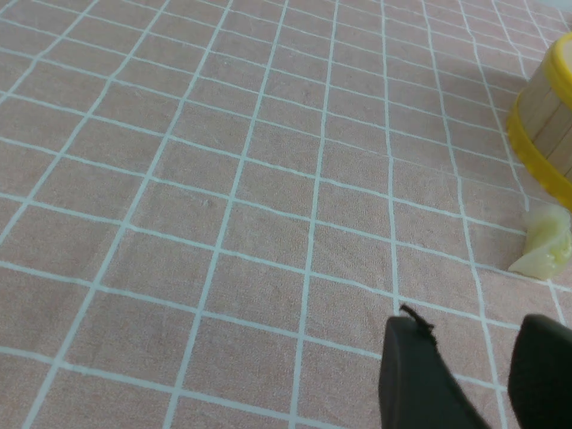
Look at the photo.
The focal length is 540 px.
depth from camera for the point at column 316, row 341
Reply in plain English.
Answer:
It's 10.2 inches away.
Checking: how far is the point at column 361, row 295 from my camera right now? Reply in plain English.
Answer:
Around 11.4 inches.
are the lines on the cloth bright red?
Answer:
no, they're pale blue
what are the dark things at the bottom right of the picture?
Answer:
they look like the black fingers of the gripper.
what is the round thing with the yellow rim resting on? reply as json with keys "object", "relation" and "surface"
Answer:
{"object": "round thing with yellow rim", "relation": "on", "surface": "checked cloth"}
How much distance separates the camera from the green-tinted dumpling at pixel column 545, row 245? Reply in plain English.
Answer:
Approximately 13.3 inches.
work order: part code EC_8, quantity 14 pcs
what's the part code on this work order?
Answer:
EC_8
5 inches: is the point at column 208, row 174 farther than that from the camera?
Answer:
yes
